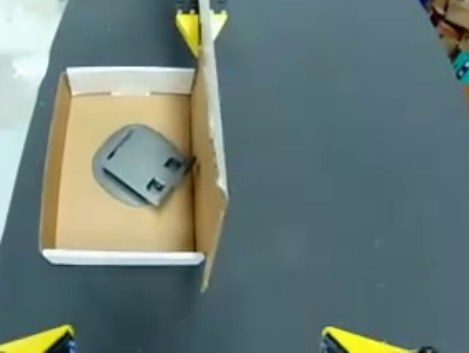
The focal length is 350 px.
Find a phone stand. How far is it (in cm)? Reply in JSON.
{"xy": [142, 164], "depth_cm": 33.2}
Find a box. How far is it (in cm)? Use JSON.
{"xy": [122, 257], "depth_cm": 29.1}
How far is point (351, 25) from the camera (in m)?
0.496
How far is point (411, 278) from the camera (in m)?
0.356
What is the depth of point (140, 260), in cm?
30.0
